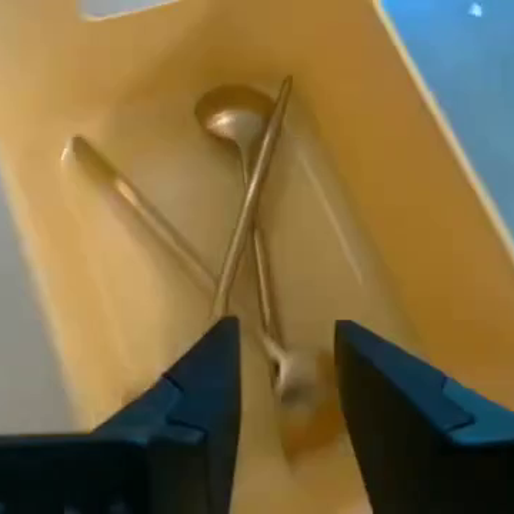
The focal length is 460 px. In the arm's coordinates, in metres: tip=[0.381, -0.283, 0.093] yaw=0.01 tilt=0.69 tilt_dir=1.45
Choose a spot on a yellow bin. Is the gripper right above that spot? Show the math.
Yellow bin: pixel (394, 256)
Going straight down, the gripper lands at: (258, 369)
Error right in the picture ≈ 0.059 m
Error up in the picture ≈ 0.048 m
Picture right, in the arm's axes = (cos(yaw), sin(yaw)) = (cos(0.01), sin(0.01)) = (1.000, 0.010)
Picture up, in the arm's axes = (-sin(yaw), cos(yaw)) = (-0.010, 1.000)
Move = error right * picture right + error up * picture up = 0.059 * (1.000, 0.010) + 0.048 * (-0.010, 1.000) = (0.059, 0.049) m
Target = tip + move = (0.381, -0.283) + (0.059, 0.049) = (0.440, -0.234) m
Distance to move = sqrt(0.059^2 + 0.049^2) = 0.077 m
Lined up (within 0.02 m)? 0.077 >= 0.02, so no
